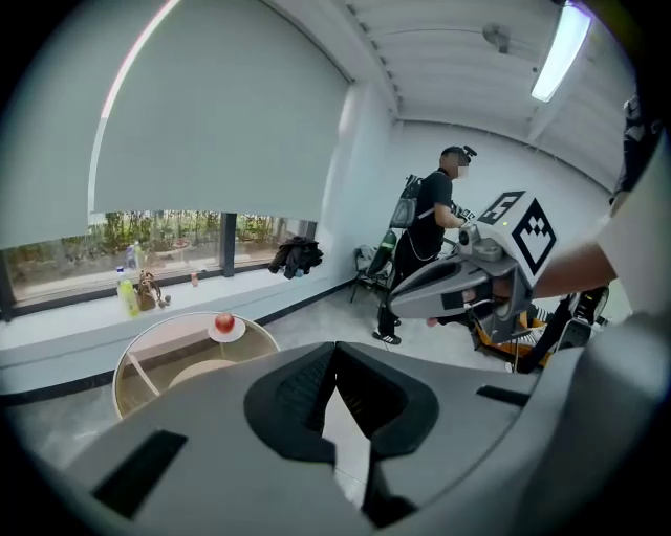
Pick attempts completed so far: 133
Give me the direct distance from the surface at (387, 217) to the surface at (333, 154). (Unit: cm) Round it. Say it as you would aloud.

one hundred thirty-six centimetres

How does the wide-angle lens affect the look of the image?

It gives a fisheye view with curved lines and dark corners.

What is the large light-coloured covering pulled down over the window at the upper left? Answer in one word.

Blind

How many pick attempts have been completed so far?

133 pick attempts

From the apple at pixel (224, 322), how far is the surface at (207, 353) (cm)? Round it. Say it as you would aloud.

twenty-four centimetres

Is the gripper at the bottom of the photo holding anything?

No, its jaws look empty.

